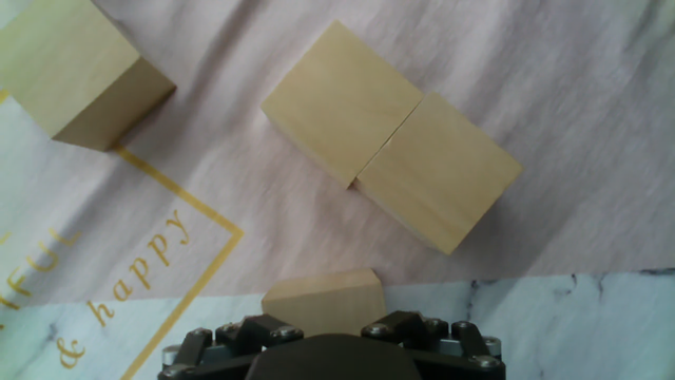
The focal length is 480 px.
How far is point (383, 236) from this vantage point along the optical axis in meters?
0.291

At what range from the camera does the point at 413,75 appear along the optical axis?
298 mm

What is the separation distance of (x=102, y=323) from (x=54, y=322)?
0.028 metres

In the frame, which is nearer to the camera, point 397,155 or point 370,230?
point 397,155

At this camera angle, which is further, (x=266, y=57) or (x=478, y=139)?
(x=266, y=57)

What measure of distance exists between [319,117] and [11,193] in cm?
19.8

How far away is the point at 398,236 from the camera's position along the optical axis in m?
0.292

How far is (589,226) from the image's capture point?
29.6cm

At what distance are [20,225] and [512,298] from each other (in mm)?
299

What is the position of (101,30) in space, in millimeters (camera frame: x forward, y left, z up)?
(237, 118, 77)

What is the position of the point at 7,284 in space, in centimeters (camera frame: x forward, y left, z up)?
(28.2, 19.7, -5.8)

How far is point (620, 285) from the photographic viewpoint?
29.4cm

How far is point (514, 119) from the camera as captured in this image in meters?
0.298

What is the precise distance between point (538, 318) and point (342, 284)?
13.2 cm

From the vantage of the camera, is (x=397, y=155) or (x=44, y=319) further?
(x=44, y=319)

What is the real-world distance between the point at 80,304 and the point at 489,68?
287 mm

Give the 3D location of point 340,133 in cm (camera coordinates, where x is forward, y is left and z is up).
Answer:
(23.8, 0.0, 2.6)

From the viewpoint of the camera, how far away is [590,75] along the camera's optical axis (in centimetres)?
30.1

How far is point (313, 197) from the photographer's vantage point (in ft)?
0.956

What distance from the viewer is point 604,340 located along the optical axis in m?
0.291

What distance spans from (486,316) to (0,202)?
30.1 cm
